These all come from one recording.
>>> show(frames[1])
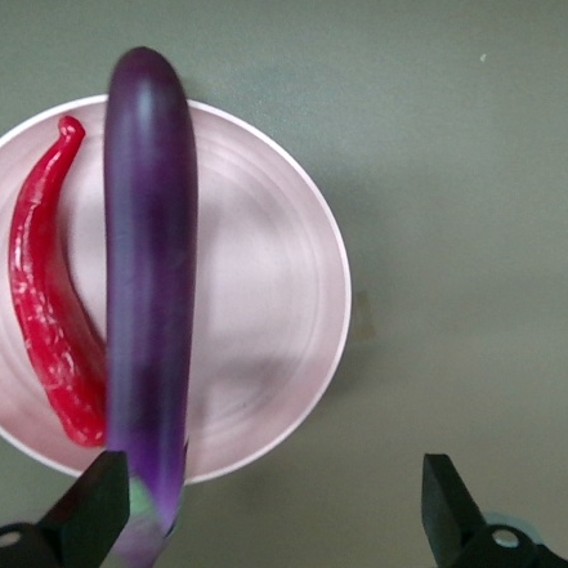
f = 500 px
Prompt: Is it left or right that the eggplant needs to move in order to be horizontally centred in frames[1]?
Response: Right

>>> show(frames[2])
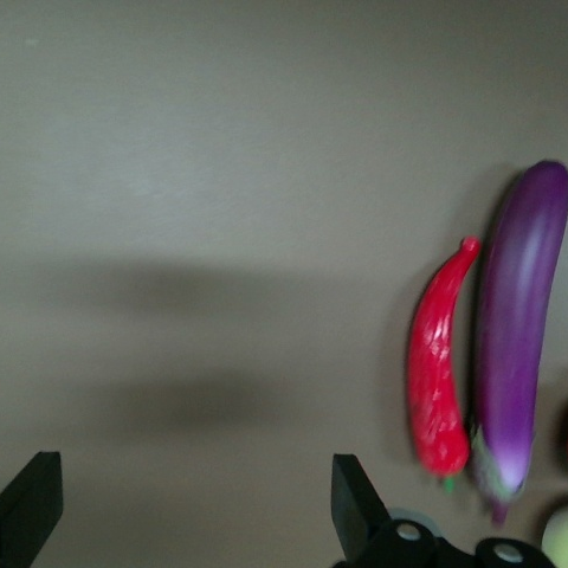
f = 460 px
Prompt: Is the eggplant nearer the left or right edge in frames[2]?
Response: Right

